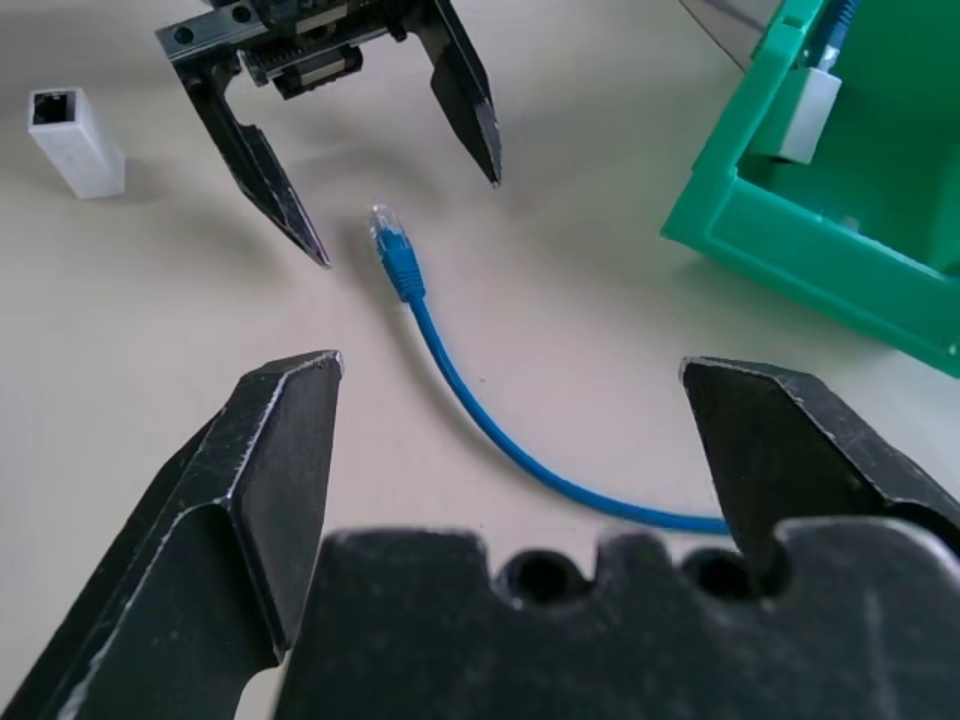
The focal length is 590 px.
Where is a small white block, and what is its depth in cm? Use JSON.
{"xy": [65, 123], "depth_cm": 20.2}
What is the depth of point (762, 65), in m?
0.206
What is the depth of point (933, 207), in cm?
25.1
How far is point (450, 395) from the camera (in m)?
0.208
